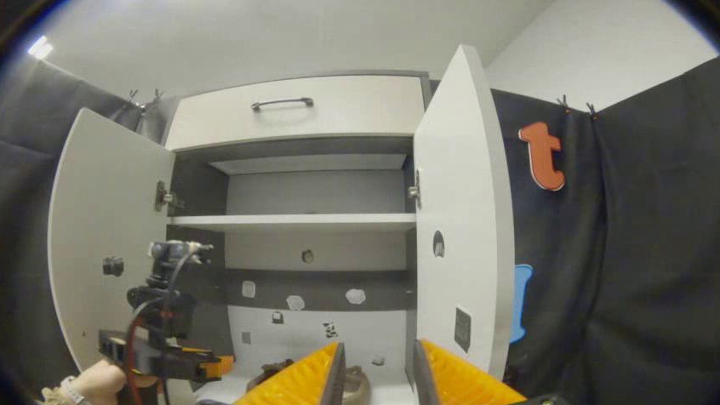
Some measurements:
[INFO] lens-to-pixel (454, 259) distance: 246 mm
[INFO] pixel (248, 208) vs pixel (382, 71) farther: pixel (248, 208)
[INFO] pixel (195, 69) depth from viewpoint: 1610 mm
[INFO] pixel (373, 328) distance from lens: 617 mm
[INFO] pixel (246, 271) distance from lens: 654 mm
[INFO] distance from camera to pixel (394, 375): 565 mm
